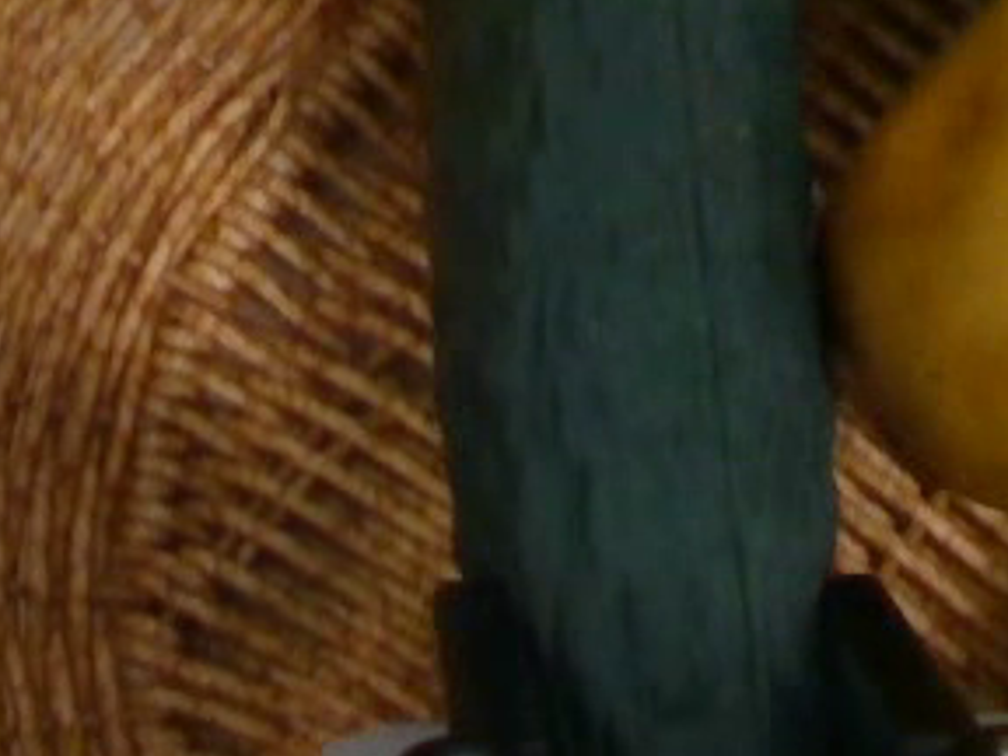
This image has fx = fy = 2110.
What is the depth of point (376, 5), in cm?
26.1
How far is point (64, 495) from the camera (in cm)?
25.1
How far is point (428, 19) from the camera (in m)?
0.23
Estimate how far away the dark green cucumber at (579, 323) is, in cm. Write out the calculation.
Physical size ≈ 3.6 cm
Edges: (439, 334), (816, 306)
Size in the image = √((816 - 439)² + (334 - 306)²) = 378 px
Distance from the camera = focal length · physical size / size in the image = 2110 · 3.6 / 378 = 20.1 cm
